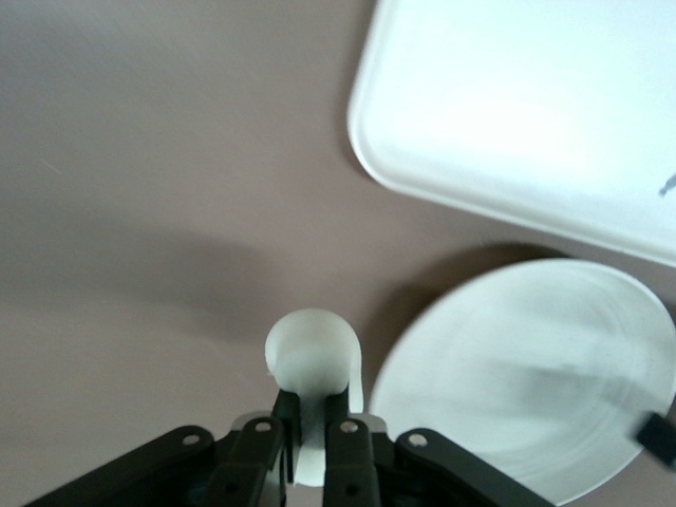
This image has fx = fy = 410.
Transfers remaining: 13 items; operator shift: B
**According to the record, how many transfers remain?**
13 items

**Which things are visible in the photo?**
A black gripper, a pale object with a rounded top, a round white dish, a white tray with rounded corners and part of a dark object are visible.

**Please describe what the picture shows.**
The picture shows a black gripper at a smooth, pale object with a rounded end, above a greyish-brown surface on which a round white dish and a white tray rest.

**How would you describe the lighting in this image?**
The lighting is uneven, with a bright glare on the tray and soft shadows on the surface.

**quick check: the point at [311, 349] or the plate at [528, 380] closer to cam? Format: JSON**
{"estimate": "point at [311, 349]"}

